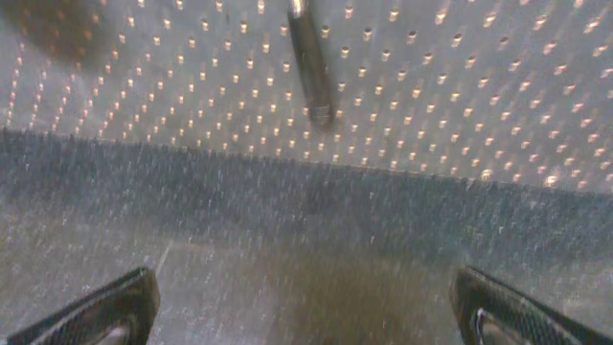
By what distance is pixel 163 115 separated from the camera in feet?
0.924

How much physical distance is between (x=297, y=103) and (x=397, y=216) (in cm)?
12.6

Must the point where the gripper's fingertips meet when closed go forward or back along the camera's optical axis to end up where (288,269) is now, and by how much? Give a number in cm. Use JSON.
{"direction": "forward", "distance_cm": 14.7}

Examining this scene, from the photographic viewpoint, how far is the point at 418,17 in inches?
7.20

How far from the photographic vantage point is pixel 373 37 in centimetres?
19.6

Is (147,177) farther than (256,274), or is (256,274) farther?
(147,177)

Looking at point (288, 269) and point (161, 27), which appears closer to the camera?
point (161, 27)

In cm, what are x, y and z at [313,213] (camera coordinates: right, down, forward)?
(0.8, 3.2, 27.1)

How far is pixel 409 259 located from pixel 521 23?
17.3cm

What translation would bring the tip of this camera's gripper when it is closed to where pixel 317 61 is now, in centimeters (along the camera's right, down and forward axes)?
(0.8, -10.7, 11.0)

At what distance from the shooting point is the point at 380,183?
0.933ft

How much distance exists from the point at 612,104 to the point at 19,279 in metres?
0.455

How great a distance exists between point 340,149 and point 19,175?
312mm

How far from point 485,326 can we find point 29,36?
333mm

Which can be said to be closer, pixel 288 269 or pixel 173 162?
pixel 288 269

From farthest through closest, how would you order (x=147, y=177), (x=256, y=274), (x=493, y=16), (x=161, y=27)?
(x=147, y=177) > (x=256, y=274) > (x=161, y=27) > (x=493, y=16)

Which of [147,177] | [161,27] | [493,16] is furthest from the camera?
[147,177]

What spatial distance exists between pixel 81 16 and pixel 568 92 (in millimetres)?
334

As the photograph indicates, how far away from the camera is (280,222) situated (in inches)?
10.54

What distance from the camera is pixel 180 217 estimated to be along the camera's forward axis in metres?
0.275

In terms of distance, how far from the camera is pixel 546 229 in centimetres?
25.5

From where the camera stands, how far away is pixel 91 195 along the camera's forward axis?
290 mm

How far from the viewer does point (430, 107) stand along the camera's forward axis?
0.230m

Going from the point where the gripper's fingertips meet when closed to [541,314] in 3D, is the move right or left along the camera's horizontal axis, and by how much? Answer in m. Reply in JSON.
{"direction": "right", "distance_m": 0.052}

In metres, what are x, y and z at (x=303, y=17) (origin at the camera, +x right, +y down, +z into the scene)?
(-0.001, -0.097, 0.191)

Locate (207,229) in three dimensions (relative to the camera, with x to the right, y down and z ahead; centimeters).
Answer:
(-8.3, 4.6, 26.8)

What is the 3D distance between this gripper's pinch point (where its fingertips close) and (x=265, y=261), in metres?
0.159
